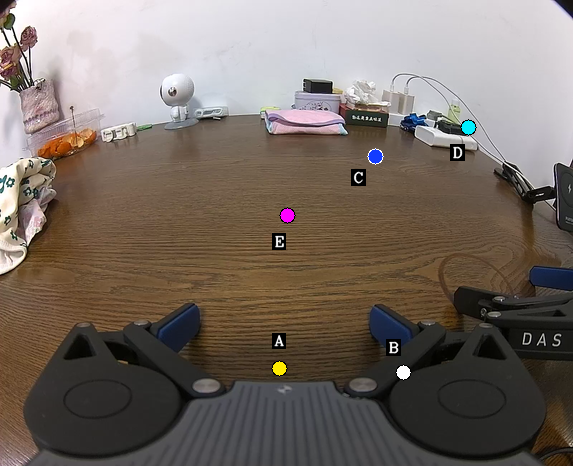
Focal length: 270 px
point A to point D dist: 850 millimetres.
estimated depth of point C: 382 millimetres.
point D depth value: 620 millimetres.
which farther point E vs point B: Point E.
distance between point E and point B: 193 millimetres.
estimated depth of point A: 130 millimetres.
